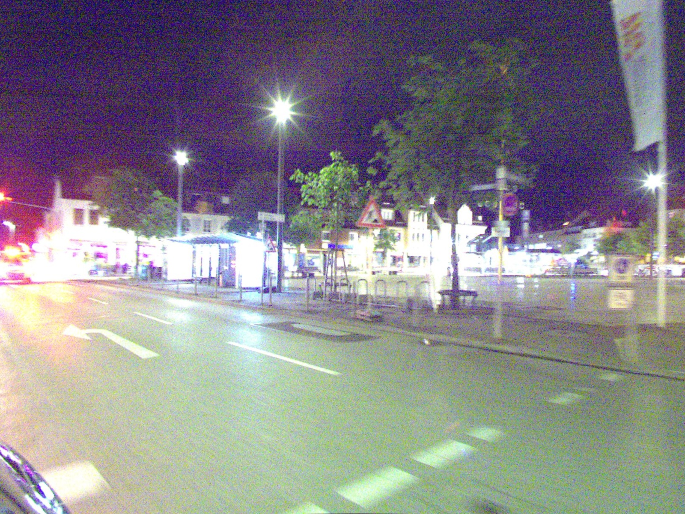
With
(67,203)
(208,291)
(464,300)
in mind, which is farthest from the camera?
(67,203)

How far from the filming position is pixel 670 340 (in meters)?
7.62

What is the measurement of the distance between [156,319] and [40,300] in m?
8.15

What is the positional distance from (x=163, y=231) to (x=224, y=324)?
2126 cm

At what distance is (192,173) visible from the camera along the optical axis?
163 ft

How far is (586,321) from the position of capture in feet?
32.1

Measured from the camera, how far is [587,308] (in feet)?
41.1

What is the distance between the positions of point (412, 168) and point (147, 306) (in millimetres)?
9316

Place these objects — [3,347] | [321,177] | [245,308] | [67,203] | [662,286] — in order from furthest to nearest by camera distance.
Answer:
[67,203], [321,177], [245,308], [662,286], [3,347]

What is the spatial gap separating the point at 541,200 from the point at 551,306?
669cm

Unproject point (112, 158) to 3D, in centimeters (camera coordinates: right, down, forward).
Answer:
(-2421, -1011, 4607)

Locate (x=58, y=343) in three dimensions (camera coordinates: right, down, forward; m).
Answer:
(-4.98, 1.48, 7.73)

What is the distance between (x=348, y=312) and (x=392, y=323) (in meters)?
2.54

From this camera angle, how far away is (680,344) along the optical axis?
7358 mm

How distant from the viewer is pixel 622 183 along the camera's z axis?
360 inches

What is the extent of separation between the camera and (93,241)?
41494 millimetres

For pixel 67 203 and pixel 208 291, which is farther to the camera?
pixel 67 203

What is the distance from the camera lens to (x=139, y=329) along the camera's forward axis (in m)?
9.19

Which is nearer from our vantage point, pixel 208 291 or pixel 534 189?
pixel 534 189

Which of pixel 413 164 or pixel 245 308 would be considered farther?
pixel 245 308

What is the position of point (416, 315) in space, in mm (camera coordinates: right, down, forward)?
(1955, 1475, 11082)

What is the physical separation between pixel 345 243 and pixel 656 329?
47280mm

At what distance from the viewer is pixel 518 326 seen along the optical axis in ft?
29.9
